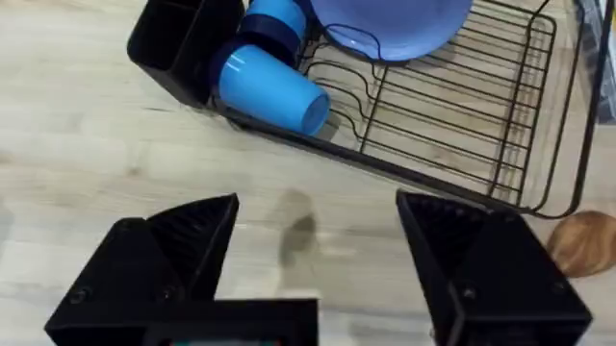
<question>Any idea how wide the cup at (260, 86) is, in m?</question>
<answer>0.063 m</answer>
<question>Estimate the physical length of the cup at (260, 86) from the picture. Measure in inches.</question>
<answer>5.2 in</answer>
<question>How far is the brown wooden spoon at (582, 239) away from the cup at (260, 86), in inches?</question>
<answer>15.7 in</answer>
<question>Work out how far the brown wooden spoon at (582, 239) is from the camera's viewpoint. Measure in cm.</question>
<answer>40.0 cm</answer>
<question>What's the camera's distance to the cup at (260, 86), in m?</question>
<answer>0.355 m</answer>
